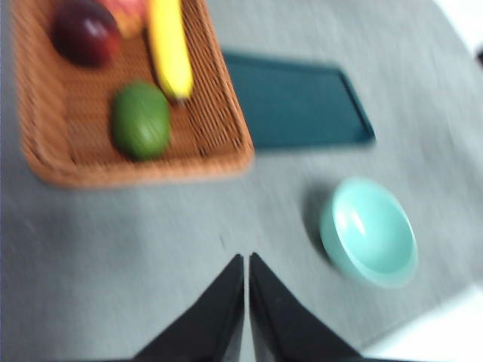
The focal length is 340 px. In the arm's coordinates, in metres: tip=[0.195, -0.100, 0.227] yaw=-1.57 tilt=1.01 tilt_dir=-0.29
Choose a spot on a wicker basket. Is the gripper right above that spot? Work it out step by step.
Wicker basket: pixel (45, 162)
Where the gripper would land: (141, 346)
Error right in the image ≈ -0.101 m
Error up in the image ≈ 0.109 m
Image right, in the arm's axes = (cos(yaw), sin(yaw)) = (cos(-1.57), sin(-1.57)) = (0.001, -1.000)
Image up, in the arm's axes = (-sin(yaw), cos(yaw)) = (1.000, 0.001)
Move = error right * image right + error up * image up = -0.101 * (0.001, -1.000) + 0.109 * (1.000, 0.001) = (0.109, 0.101) m
Target = tip + move = (0.195, -0.100) + (0.109, 0.101) = (0.304, 0.001) m
Distance to move = sqrt(0.109^2 + 0.101^2) = 0.149 m
Lined up (within 0.02 m)? 0.149 >= 0.02, so no
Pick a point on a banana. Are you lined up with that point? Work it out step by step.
Banana: pixel (169, 47)
Where the gripper would land: (141, 346)
Error right in the image ≈ -0.031 m (measured in the arm's xy plane; from this camera angle, the point appears right of the landing spot)
Error up in the image ≈ 0.288 m
Image right, in the arm's axes = (cos(yaw), sin(yaw)) = (cos(-1.57), sin(-1.57)) = (0.001, -1.000)
Image up, in the arm's axes = (-sin(yaw), cos(yaw)) = (1.000, 0.001)
Move = error right * image right + error up * image up = -0.031 * (0.001, -1.000) + 0.288 * (1.000, 0.001) = (0.288, 0.031) m
Target = tip + move = (0.195, -0.100) + (0.288, 0.031) = (0.483, -0.069) m
Distance to move = sqrt(0.288^2 + 0.031^2) = 0.290 m
Lined up (within 0.02 m)? 0.290 >= 0.02, so no
